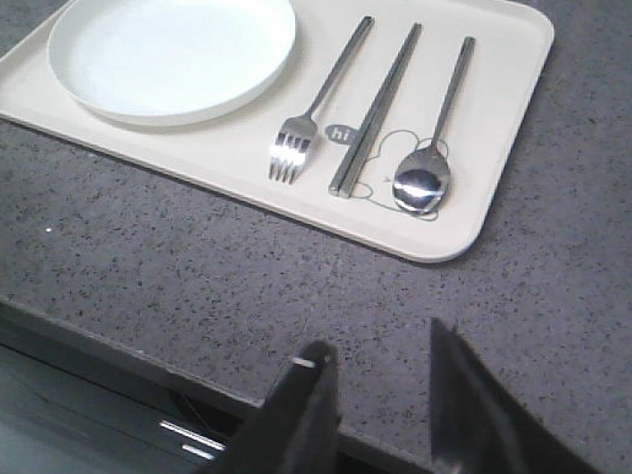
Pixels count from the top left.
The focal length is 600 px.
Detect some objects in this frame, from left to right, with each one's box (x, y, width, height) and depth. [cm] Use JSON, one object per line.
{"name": "metal fork", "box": [268, 16, 106, 168], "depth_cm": 40.9}
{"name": "metal chopsticks", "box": [328, 23, 93, 175], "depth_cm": 39.9}
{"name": "metal spoon", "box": [392, 37, 83, 179], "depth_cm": 39.5}

